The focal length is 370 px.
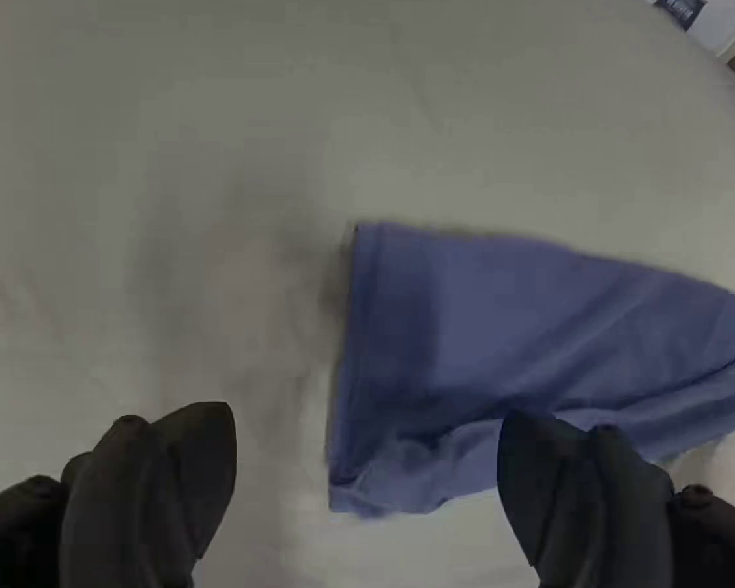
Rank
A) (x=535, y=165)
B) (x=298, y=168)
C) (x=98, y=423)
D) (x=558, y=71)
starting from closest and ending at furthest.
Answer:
(x=98, y=423), (x=298, y=168), (x=535, y=165), (x=558, y=71)

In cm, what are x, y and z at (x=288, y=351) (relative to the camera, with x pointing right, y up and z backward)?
(-4.2, -3.1, -19.1)

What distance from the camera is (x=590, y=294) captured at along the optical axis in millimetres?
235

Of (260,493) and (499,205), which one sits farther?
(499,205)

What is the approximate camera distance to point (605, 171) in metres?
0.275

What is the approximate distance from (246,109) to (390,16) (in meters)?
0.176

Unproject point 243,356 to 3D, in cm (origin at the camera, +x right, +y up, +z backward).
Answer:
(-6.5, -3.4, -18.6)

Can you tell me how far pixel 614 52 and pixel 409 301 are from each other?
0.499 m

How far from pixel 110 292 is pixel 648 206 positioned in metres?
0.432

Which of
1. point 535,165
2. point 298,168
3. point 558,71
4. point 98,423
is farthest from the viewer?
point 558,71

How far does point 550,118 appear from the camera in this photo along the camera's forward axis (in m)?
0.277

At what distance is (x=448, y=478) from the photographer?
0.197 metres

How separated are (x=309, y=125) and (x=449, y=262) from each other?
0.128 meters

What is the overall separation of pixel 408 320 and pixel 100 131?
242mm

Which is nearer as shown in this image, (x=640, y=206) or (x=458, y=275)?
(x=458, y=275)

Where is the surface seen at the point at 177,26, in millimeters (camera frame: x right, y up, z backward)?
(-163, 221, -228)

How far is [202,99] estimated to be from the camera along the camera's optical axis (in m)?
0.214

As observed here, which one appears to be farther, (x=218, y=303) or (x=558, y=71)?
(x=558, y=71)

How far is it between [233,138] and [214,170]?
0.026 metres

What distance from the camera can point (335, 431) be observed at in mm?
194

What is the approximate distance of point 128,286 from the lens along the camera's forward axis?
0.179 metres

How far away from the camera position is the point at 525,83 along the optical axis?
284 mm

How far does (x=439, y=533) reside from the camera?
0.646 feet
